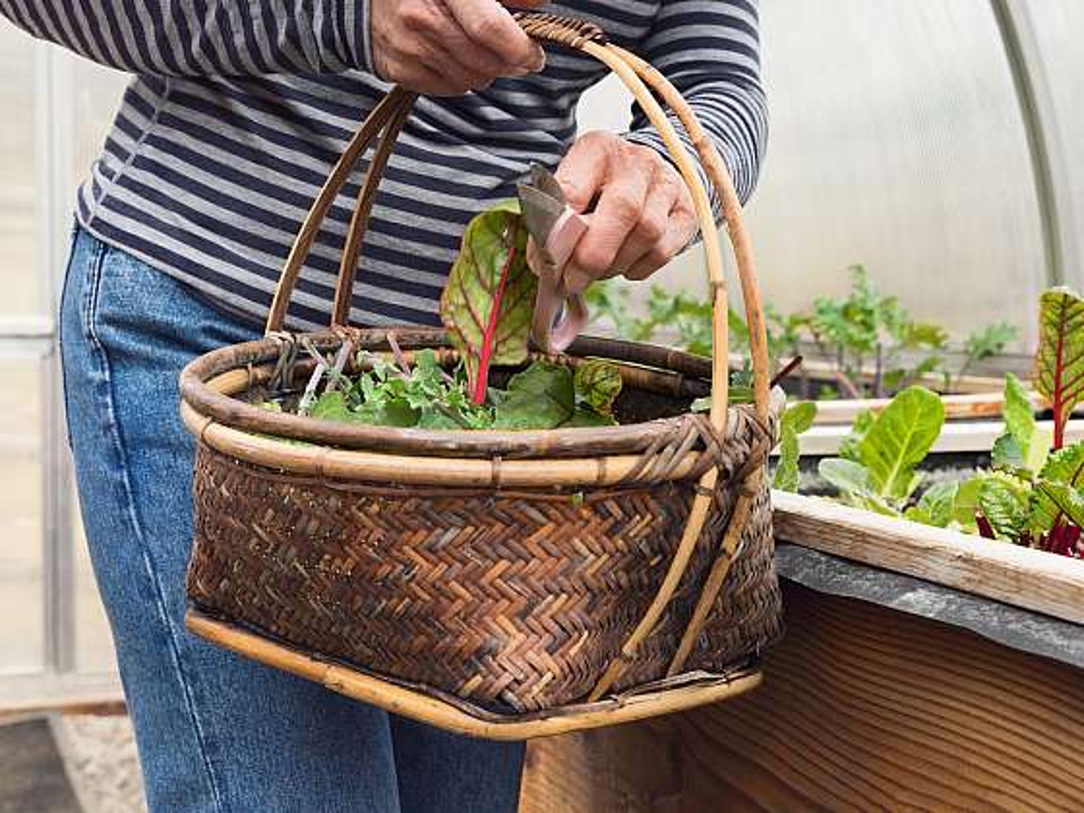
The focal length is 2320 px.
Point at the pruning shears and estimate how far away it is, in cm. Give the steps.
Position in the image: (552, 260)
Edge pixels: (541, 165), (560, 351)
Size in pixels = √((560 - 541)² + (351 - 165)²) = 187 px
Actual size ≈ 12.7 cm
Depth = focal length × actual size / size in pixels = 2320 × 12.7 / 187 = 157.6 cm
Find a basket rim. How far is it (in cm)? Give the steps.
Position in the image: (459, 444)
Edge pixels: (180, 393), (750, 413)
Size in pixels = √((750 - 180)² + (413 - 393)²) = 570 px
Actual size ≈ 36.9 cm
Depth = focal length × actual size / size in pixels = 2320 × 36.9 / 570 = 150.2 cm
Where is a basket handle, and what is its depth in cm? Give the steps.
Position in the image: (715, 273)
Edge pixels: (395, 88), (744, 529)
Size in pixels = √((744 - 395)² + (529 - 88)²) = 562 px
Actual size ≈ 37.8 cm
Depth = focal length × actual size / size in pixels = 2320 × 37.8 / 562 = 156.0 cm
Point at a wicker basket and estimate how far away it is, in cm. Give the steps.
Position in the image: (494, 508)
Edge pixels: (198, 519), (767, 496)
Size in pixels = √((767 - 198)² + (519 - 496)²) = 569 px
Actual size ≈ 37.2 cm
Depth = focal length × actual size / size in pixels = 2320 × 37.2 / 569 = 151.7 cm
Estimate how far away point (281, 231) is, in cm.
182.9
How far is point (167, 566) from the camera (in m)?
1.776
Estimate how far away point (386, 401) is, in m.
1.670
